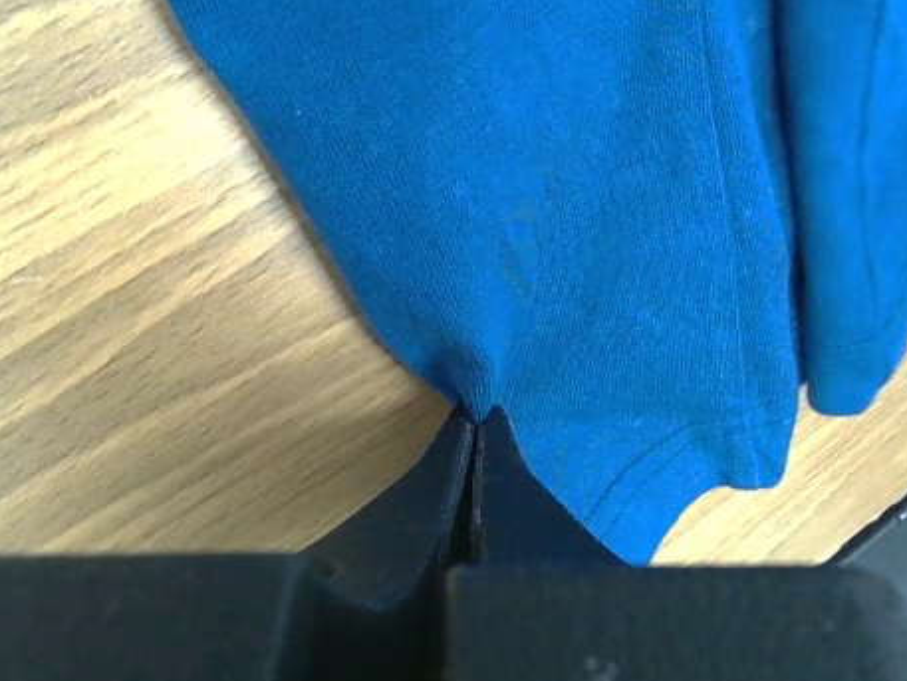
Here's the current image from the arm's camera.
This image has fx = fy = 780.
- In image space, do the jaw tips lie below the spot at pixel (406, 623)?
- no
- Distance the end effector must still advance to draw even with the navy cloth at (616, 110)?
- 4 cm
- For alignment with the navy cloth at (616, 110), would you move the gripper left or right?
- right
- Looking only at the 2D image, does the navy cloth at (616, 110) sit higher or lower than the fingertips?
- higher
